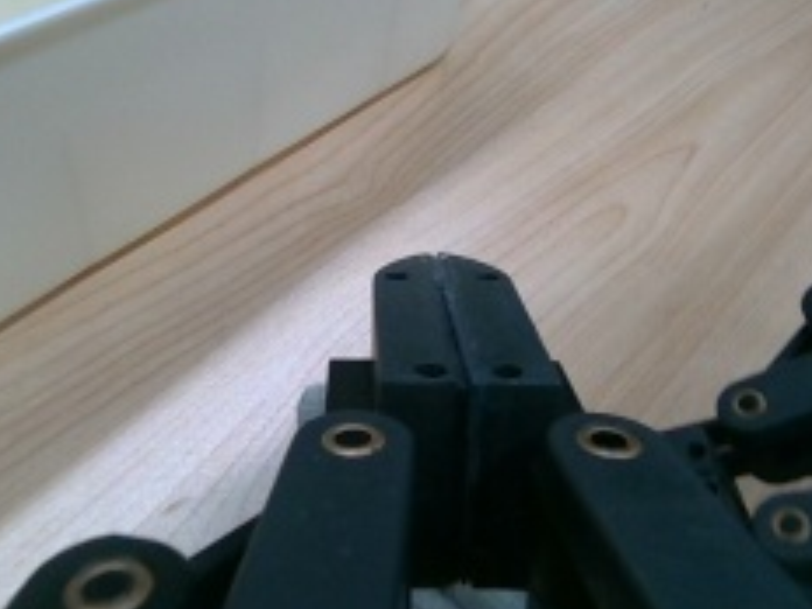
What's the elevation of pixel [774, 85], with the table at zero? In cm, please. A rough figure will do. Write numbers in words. Zero centimetres.
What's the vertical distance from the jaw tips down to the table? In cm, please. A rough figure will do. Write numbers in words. Seven centimetres.
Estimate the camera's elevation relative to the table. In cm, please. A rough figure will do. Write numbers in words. Sixteen centimetres.
